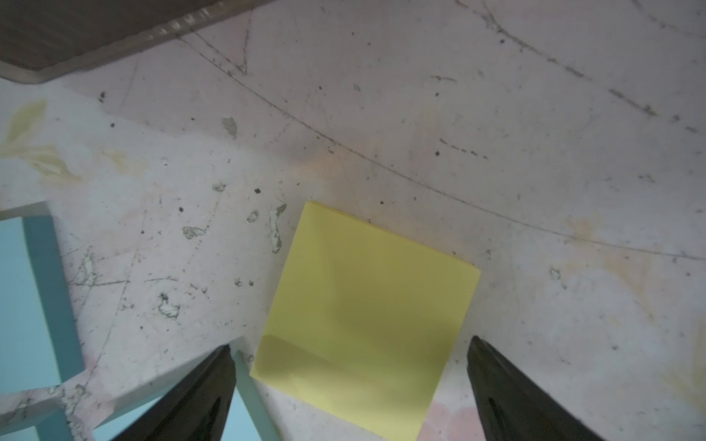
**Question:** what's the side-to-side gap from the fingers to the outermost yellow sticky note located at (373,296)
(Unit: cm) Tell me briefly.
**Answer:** Probably 1 cm to the right.

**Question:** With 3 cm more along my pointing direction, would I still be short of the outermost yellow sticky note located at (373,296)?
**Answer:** nope

